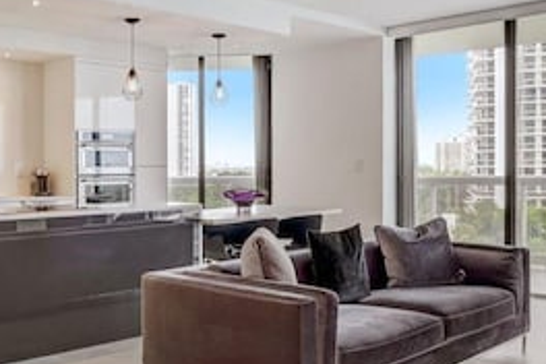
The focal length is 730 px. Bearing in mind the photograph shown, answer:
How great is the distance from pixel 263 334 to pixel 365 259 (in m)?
1.70

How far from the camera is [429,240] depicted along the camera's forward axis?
16.2 ft

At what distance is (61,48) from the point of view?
6.73 meters

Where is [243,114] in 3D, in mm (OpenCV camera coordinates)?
(-382, -799, 8828)

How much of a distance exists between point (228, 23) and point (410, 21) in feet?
7.68

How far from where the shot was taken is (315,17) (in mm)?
6923

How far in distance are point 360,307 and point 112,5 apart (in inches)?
109

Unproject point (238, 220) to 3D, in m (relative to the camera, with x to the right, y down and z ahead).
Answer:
(-0.26, 0.29, 5.42)

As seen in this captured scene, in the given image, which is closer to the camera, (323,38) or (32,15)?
(32,15)

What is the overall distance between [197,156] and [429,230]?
13.5 feet

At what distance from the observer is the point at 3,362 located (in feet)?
14.0

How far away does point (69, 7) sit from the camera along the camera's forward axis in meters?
5.20

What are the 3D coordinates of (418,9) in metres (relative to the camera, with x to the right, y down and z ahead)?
(1.30, -1.57, 7.02)

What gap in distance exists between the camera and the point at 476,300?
4369mm

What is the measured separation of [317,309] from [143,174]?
469 cm

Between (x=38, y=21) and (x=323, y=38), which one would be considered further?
(x=323, y=38)

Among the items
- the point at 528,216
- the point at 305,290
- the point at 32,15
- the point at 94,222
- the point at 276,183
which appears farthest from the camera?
the point at 276,183

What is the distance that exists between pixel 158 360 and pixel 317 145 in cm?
491

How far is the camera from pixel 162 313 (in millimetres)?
3616

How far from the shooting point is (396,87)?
313 inches

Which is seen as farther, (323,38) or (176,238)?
(323,38)

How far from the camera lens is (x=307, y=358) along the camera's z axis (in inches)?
121

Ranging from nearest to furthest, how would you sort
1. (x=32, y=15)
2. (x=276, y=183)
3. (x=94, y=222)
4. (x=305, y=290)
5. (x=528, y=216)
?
(x=305, y=290)
(x=94, y=222)
(x=32, y=15)
(x=528, y=216)
(x=276, y=183)
